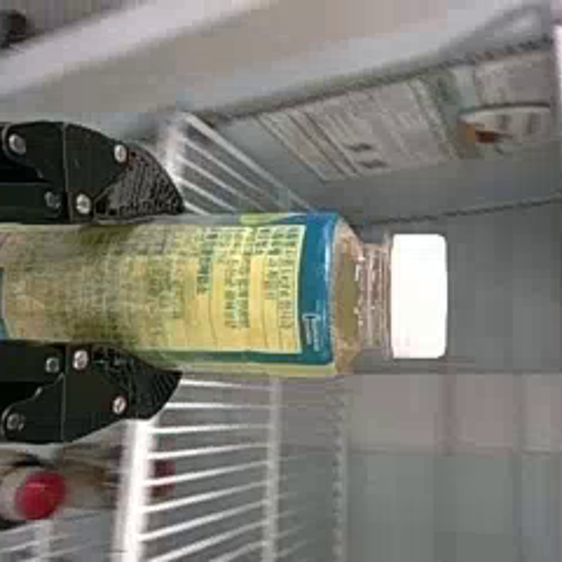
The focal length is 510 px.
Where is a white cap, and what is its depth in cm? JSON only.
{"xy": [420, 261], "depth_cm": 15.5}
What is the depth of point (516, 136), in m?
0.44
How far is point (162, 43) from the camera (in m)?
0.34
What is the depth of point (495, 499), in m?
0.56
